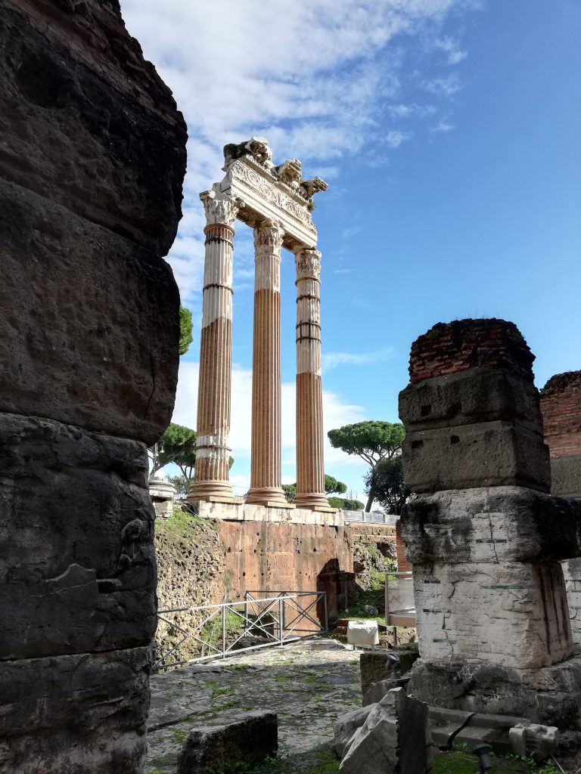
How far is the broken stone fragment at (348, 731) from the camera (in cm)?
375.4
